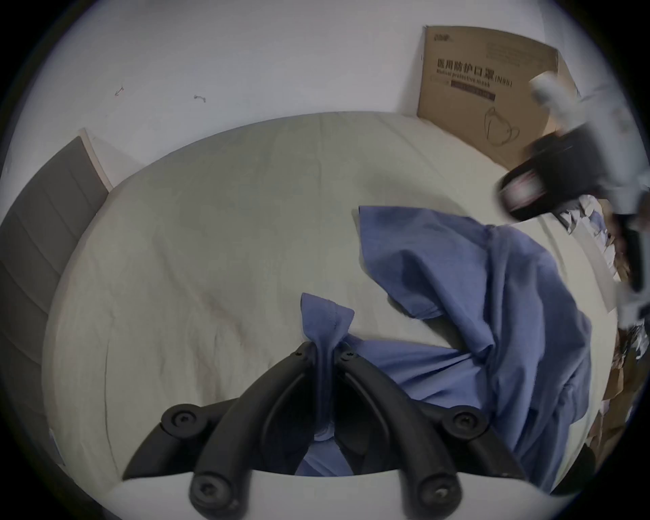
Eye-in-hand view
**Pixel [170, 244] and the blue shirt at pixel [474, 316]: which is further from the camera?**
Pixel [170, 244]

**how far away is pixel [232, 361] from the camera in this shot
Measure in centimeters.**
12.4 centimeters

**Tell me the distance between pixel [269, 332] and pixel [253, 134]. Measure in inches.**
21.5 inches

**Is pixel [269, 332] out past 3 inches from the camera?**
Yes

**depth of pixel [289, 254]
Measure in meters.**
0.184 meters

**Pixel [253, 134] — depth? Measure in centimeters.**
45.0 centimeters

